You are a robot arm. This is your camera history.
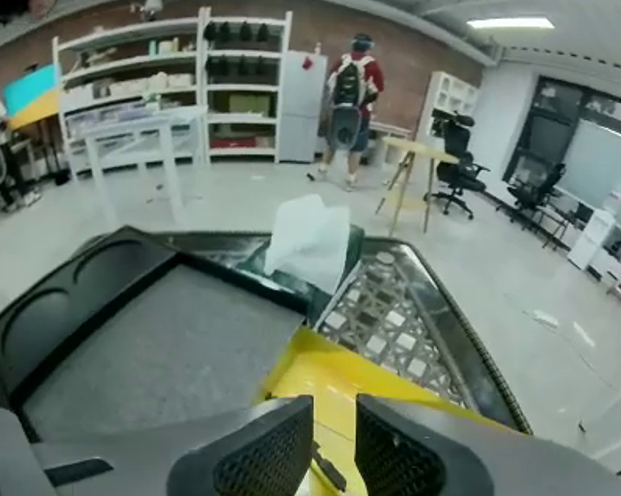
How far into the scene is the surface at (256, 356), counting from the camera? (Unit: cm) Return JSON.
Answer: {"value_cm": 15.1}
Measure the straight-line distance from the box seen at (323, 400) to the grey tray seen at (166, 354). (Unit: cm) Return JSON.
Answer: {"value_cm": 13.3}
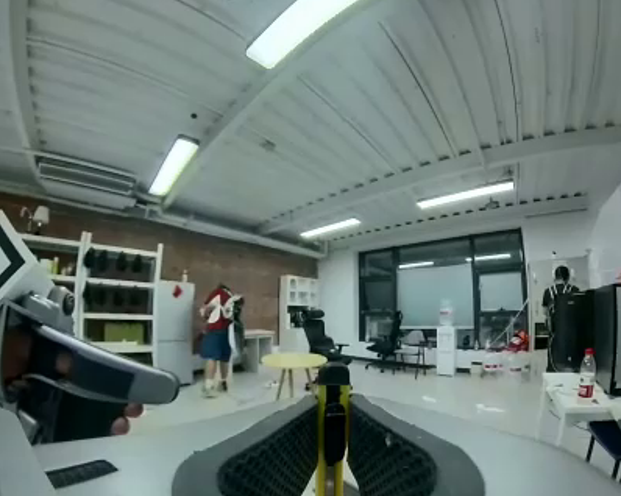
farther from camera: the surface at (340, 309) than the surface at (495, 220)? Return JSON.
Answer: {"value": true}
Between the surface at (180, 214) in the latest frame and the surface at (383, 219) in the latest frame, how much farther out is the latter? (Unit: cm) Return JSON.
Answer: {"value_cm": 82.0}
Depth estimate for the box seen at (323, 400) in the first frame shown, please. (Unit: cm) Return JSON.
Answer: {"value_cm": 17.8}
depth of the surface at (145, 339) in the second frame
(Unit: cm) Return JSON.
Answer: {"value_cm": 284.5}
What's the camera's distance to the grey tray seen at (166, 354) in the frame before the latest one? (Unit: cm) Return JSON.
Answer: {"value_cm": 14.0}
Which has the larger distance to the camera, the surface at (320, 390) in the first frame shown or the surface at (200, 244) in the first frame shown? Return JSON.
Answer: {"value": "surface at (200, 244) in the first frame shown"}
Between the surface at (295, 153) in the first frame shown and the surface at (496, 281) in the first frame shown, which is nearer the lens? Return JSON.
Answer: {"value": "surface at (496, 281) in the first frame shown"}
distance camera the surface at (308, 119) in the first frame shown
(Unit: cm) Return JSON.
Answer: {"value_cm": 314.9}
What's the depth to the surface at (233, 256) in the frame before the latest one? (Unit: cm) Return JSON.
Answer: {"value_cm": 35.2}
